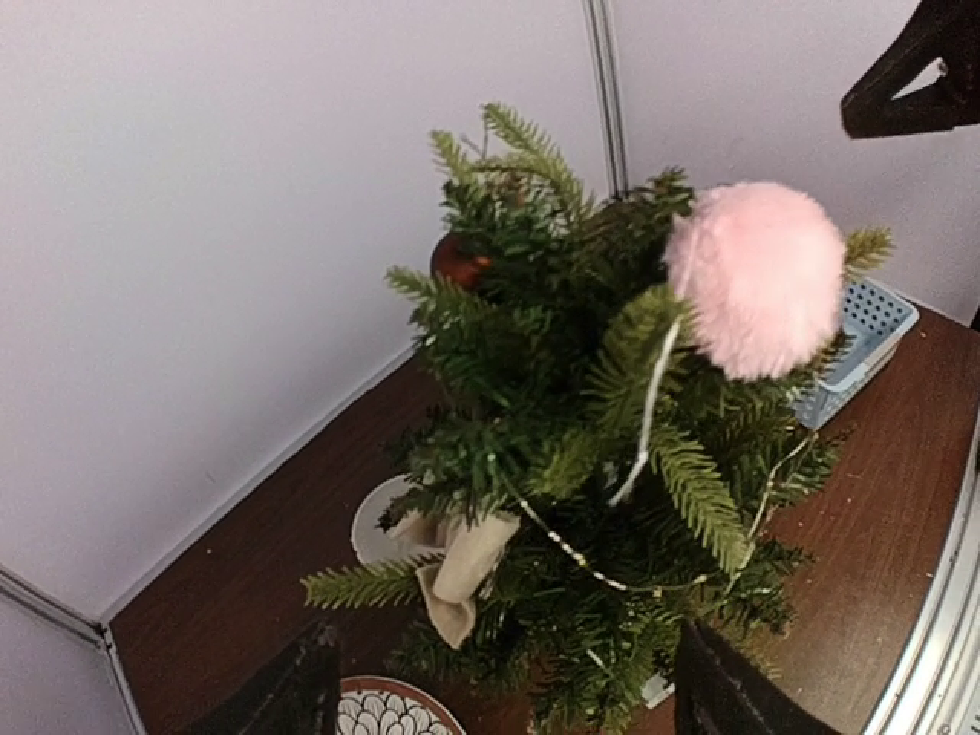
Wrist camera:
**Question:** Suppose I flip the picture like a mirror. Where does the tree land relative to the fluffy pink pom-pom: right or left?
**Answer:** Right.

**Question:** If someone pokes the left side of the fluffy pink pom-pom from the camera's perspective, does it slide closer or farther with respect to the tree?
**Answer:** Farther.

